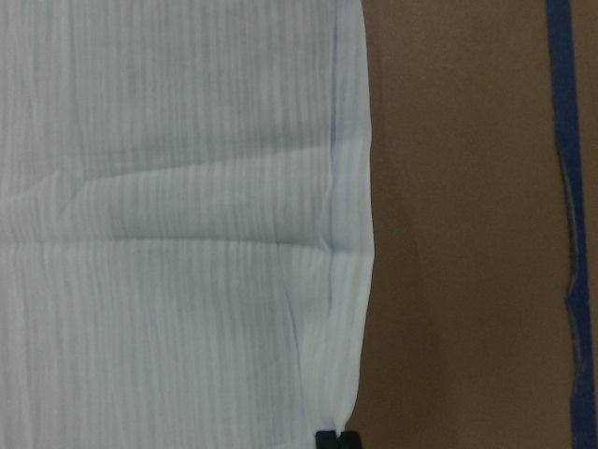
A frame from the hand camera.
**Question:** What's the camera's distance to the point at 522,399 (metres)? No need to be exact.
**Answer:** Approx. 0.18 m

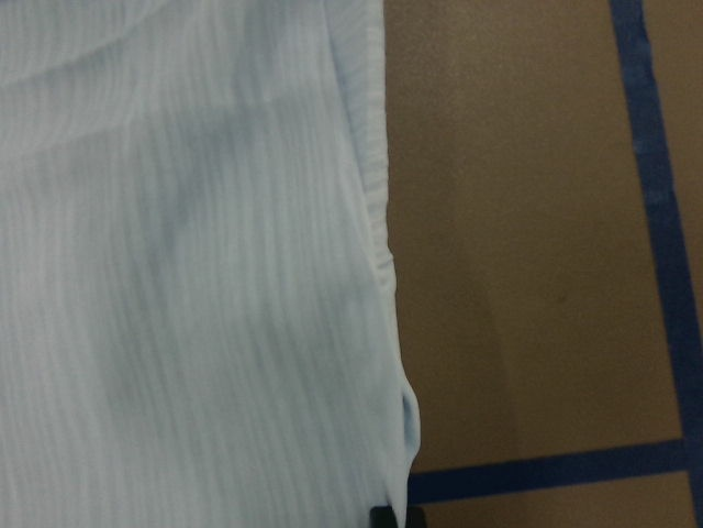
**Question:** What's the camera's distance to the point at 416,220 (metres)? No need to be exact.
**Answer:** Approx. 0.16 m

